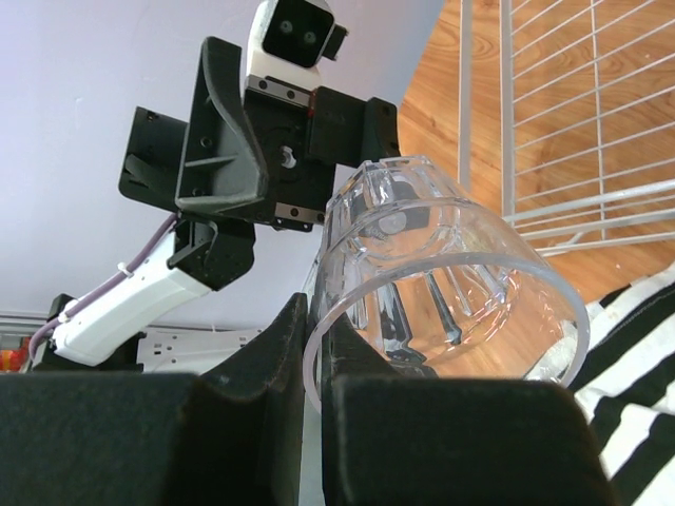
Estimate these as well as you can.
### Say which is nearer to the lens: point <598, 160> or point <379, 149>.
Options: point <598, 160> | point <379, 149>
point <379, 149>

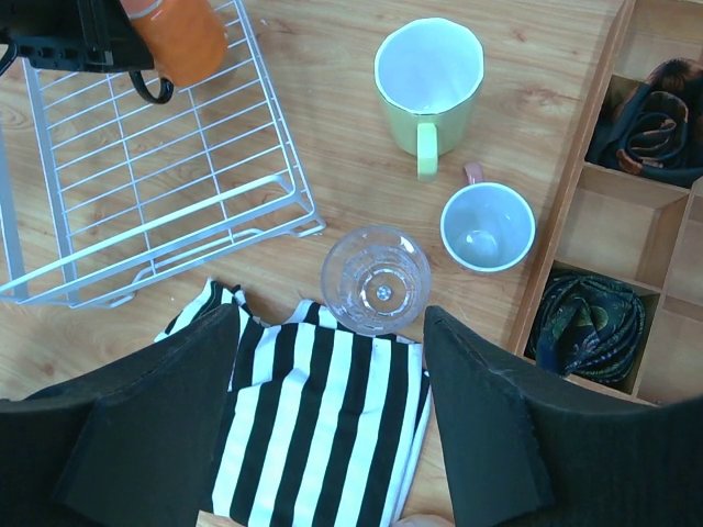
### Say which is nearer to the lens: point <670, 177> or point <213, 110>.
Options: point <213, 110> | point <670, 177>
point <670, 177>

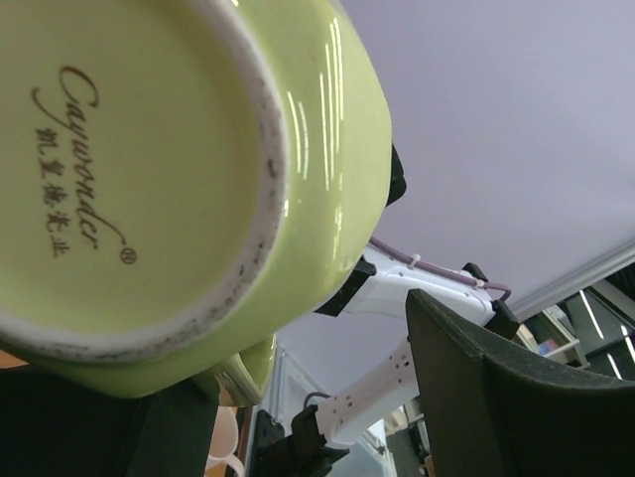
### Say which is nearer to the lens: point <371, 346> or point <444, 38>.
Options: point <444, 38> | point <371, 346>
point <444, 38>

